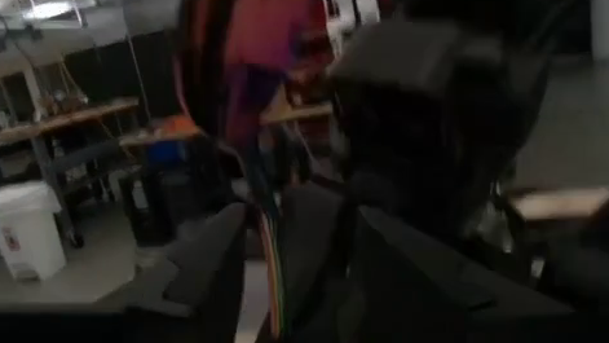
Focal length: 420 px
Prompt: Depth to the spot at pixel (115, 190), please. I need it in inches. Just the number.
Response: 151.4

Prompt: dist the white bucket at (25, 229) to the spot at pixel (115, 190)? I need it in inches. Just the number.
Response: 49.2

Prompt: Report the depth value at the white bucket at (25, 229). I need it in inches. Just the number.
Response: 102.8

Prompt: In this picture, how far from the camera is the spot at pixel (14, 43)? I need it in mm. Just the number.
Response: 4633

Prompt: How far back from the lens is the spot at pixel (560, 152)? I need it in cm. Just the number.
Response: 304.0

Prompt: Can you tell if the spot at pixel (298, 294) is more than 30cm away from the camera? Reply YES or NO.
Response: NO

